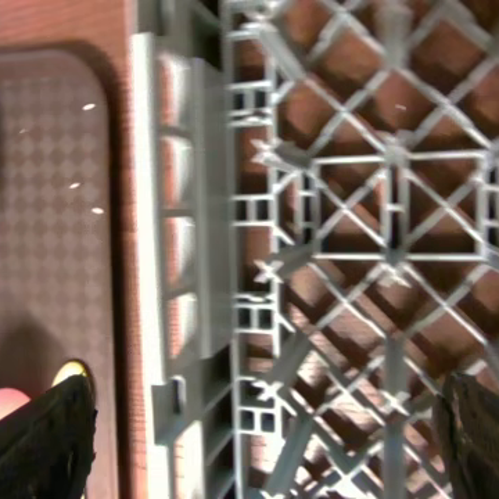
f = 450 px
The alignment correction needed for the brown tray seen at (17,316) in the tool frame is 19 cm to the left and 12 cm down.
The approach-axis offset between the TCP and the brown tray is 22 cm.
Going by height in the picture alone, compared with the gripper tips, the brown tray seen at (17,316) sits higher.
